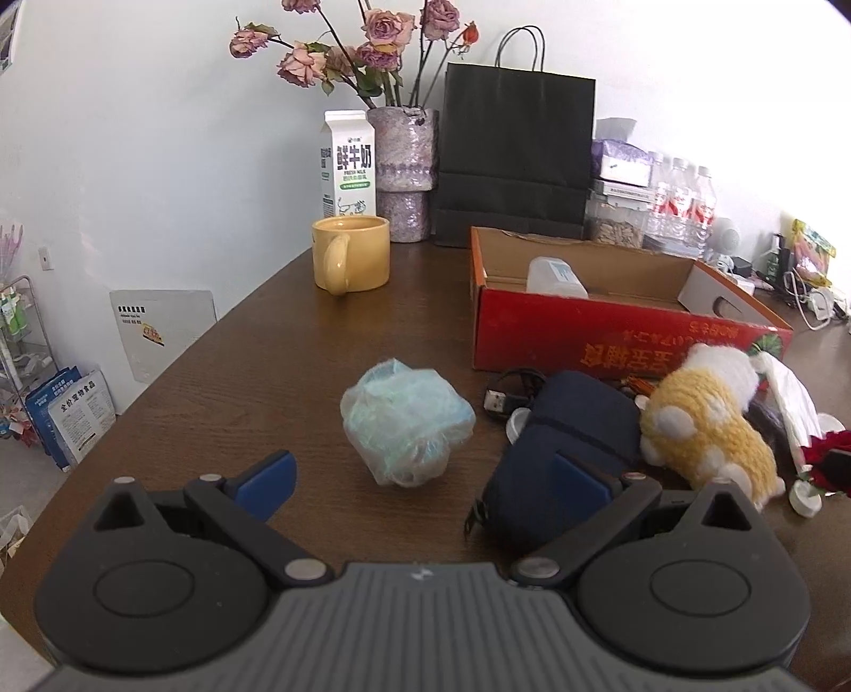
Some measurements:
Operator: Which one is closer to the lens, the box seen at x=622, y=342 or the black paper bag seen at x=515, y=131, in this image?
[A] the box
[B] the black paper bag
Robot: [A] the box
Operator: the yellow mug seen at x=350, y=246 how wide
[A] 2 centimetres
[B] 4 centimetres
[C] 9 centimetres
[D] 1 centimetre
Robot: [C] 9 centimetres
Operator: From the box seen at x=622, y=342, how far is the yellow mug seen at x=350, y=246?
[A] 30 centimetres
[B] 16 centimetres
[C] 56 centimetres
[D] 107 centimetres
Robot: [A] 30 centimetres
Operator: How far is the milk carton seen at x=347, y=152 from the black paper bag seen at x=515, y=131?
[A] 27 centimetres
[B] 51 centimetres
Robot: [A] 27 centimetres
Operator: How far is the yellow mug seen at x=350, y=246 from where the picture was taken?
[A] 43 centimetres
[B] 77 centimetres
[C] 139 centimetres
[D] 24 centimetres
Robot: [A] 43 centimetres
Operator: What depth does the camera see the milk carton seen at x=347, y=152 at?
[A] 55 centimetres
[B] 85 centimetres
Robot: [A] 55 centimetres
